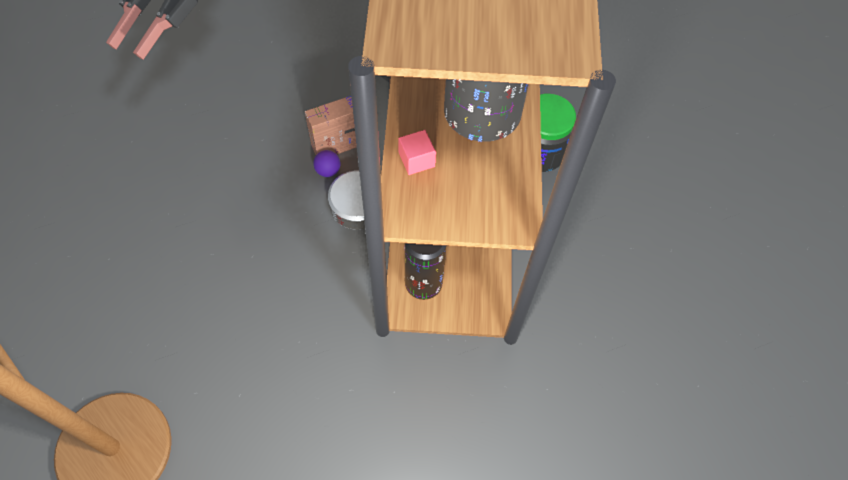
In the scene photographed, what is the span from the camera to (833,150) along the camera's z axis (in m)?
1.167

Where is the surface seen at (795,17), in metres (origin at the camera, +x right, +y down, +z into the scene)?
(0.651, -0.390, 1.298)

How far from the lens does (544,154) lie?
1089mm

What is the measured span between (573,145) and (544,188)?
531 mm

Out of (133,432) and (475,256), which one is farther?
(475,256)

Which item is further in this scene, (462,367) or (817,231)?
(817,231)

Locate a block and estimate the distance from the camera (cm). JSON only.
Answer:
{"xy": [417, 152], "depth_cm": 78.3}

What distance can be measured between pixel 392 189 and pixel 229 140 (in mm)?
457

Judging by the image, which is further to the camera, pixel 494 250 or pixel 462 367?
pixel 494 250

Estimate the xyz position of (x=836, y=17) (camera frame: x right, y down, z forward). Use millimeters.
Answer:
(724, -391, 1300)

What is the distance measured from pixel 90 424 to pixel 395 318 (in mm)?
394

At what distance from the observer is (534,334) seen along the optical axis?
1014 mm

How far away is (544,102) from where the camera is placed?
107.7 centimetres

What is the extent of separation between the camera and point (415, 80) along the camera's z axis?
0.867 meters

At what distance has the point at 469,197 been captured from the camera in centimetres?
79.5

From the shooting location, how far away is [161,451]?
917mm

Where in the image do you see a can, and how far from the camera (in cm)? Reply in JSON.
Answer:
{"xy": [424, 269], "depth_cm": 93.4}

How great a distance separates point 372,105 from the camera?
0.566 meters

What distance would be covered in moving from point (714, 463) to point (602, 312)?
237mm
